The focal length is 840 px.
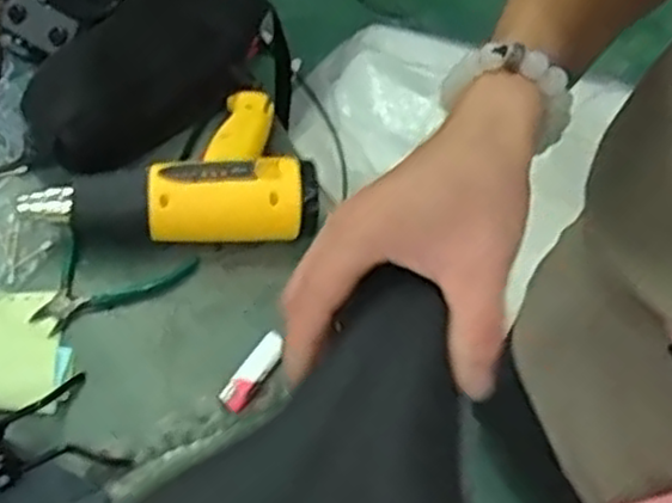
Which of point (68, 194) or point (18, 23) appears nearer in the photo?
point (68, 194)

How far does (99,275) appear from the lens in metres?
0.73

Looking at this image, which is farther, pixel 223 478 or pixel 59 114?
pixel 59 114

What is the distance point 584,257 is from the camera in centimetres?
48.2

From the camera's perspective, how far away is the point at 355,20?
258.2cm

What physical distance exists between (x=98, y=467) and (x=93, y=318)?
0.14m

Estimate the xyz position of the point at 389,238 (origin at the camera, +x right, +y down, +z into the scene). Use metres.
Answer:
(0.022, -0.005, 0.367)

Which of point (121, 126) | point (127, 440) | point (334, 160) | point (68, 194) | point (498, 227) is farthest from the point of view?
point (334, 160)

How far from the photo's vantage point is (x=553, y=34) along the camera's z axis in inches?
16.01

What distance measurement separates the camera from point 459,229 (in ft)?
1.19

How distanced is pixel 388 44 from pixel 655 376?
3.715ft

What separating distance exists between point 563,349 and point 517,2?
19.8 cm

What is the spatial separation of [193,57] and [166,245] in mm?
221

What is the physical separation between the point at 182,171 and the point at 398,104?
74.0 centimetres

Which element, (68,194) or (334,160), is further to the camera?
(334,160)

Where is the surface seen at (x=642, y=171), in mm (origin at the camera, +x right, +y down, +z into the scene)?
(148, -39, 442)

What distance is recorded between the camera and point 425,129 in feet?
4.60

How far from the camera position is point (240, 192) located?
0.72 m

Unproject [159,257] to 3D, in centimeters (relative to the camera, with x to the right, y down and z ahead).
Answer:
(-16.0, 0.5, 74.8)

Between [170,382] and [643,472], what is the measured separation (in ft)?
1.20

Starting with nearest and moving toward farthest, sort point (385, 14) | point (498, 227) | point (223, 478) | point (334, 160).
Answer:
point (223, 478) < point (498, 227) < point (334, 160) < point (385, 14)

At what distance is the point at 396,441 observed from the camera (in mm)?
331

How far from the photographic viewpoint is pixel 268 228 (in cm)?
75.2
